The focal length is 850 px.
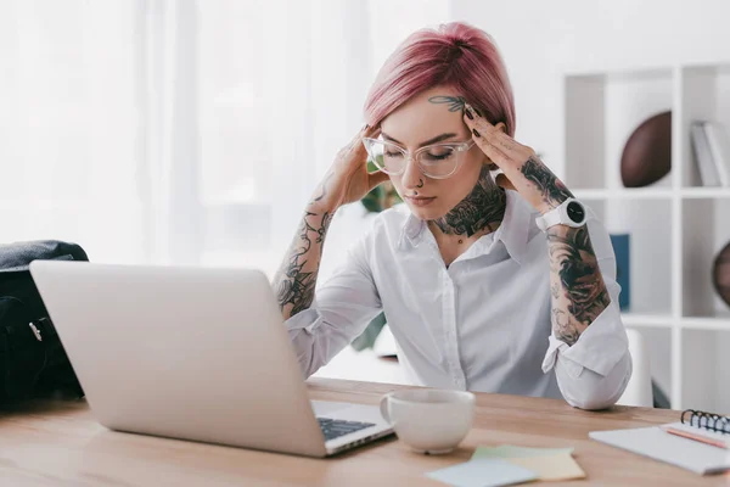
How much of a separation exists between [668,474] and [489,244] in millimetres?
766

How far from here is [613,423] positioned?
119cm

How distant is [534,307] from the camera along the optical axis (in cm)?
163

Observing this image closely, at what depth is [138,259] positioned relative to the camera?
11.1 feet

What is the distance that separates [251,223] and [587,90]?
145 cm

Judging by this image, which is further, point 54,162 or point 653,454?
point 54,162

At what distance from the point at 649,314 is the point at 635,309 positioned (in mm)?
123

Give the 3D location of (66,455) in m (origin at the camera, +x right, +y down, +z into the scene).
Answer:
(-0.38, 0.27, 1.07)

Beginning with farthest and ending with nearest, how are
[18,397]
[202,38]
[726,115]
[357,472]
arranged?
[202,38]
[726,115]
[18,397]
[357,472]

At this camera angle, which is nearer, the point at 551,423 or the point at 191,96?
the point at 551,423

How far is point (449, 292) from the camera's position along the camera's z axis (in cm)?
168

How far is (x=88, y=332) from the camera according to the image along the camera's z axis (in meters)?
1.13

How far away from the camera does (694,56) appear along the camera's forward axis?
3.06 m

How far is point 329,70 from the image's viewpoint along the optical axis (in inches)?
144

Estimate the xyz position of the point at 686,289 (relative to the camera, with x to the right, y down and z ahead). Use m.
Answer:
(1.09, 0.15, 2.86)

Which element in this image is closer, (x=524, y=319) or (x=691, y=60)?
(x=524, y=319)

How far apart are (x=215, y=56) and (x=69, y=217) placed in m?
0.90

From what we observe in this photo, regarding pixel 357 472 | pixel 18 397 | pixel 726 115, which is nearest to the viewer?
pixel 357 472

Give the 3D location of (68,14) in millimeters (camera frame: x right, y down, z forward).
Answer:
(-1092, -846, 3129)

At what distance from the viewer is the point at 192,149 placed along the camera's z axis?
3471 mm

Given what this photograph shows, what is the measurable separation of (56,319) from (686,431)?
0.85 meters

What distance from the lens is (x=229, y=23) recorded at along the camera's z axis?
11.5 ft

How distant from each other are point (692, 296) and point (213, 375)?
90.8 inches
